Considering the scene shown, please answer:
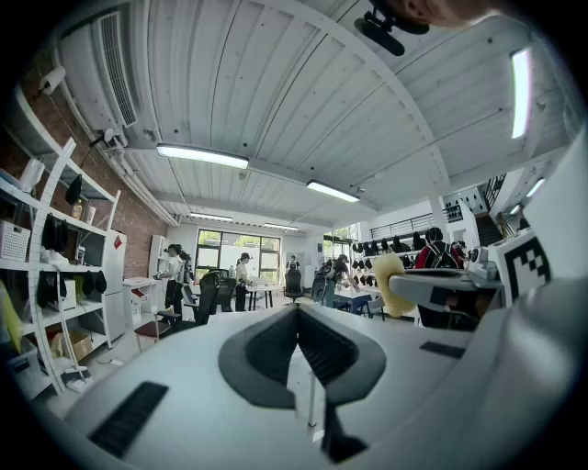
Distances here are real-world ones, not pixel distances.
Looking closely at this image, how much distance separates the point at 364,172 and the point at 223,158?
2.271m

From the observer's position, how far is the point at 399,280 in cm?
13.9

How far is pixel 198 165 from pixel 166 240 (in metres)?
2.963

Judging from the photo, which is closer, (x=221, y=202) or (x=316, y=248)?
(x=221, y=202)

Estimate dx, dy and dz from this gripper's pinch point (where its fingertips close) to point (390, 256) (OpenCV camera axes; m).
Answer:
(0.130, -0.023, 0.063)

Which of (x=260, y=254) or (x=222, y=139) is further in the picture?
(x=260, y=254)

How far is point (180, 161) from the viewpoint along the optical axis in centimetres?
182.2

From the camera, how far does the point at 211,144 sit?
1615mm

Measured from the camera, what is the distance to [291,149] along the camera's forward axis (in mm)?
1849

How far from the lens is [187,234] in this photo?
4.302 meters

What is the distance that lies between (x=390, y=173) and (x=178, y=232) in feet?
20.778

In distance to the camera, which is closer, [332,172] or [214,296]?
[214,296]

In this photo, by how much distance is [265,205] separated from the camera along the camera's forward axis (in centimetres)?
368.9

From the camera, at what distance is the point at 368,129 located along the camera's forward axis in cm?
138.9

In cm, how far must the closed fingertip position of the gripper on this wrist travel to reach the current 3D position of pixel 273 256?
512.6

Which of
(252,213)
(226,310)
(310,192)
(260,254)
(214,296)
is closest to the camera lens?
(214,296)

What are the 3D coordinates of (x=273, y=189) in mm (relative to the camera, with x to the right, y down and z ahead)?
(-429, -1006, 2943)

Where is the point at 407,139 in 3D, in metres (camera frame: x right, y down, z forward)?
(1.598, -1.344, 1.362)

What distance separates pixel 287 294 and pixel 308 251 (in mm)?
2270

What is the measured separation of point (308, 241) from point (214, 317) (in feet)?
15.992

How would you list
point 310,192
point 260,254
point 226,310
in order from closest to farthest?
point 226,310 → point 310,192 → point 260,254

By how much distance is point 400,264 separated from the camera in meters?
0.160

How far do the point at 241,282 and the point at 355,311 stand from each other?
7.279ft

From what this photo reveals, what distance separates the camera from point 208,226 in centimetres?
461.5

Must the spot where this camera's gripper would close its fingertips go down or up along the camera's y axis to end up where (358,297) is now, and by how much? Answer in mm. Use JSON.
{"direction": "down", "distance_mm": 1040}

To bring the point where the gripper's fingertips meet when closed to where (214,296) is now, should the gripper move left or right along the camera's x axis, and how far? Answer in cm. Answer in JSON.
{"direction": "left", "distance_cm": 94.0}

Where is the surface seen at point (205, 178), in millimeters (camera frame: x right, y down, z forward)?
(-1768, -1147, 2414)
